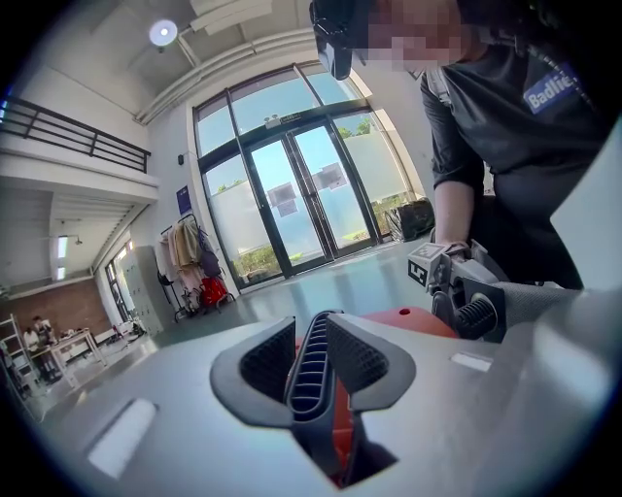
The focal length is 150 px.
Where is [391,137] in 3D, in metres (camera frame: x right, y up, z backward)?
(1.470, 1.973, -2.118)

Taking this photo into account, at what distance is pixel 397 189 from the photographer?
2308 millimetres

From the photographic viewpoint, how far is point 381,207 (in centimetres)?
233.8

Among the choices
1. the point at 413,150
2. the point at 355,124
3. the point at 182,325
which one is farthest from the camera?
the point at 355,124

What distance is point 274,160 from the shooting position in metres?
2.30

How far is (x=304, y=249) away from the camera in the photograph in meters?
2.42

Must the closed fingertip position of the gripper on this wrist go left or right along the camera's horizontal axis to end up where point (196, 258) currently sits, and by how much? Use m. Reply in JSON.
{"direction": "left", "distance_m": 1.591}

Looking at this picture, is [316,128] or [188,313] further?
[316,128]

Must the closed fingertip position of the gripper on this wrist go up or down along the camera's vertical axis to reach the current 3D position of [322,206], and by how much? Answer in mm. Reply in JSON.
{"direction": "up", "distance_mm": 697}

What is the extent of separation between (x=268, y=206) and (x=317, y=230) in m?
0.91

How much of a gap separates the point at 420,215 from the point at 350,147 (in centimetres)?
164.1

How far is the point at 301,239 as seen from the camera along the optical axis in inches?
94.63

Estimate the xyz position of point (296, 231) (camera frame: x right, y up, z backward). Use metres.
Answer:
(-0.221, 0.229, -2.393)

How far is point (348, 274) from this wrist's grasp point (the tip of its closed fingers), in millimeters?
1569

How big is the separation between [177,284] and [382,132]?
4.54 meters

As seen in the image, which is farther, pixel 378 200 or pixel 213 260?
pixel 378 200

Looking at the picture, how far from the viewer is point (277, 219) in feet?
7.81

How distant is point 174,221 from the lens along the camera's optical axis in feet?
6.82

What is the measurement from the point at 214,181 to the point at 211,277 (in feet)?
5.88

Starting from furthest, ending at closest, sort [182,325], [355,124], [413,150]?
[355,124], [413,150], [182,325]

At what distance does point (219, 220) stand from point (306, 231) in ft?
5.27

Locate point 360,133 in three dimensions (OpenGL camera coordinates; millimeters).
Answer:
(910, 2057, -2234)

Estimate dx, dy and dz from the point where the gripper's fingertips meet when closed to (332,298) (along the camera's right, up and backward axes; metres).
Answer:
(0.180, -0.392, -1.071)

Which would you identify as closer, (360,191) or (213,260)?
(213,260)

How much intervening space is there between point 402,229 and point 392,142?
1.73 meters

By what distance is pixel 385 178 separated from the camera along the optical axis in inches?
90.36

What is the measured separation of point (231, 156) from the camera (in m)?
2.31
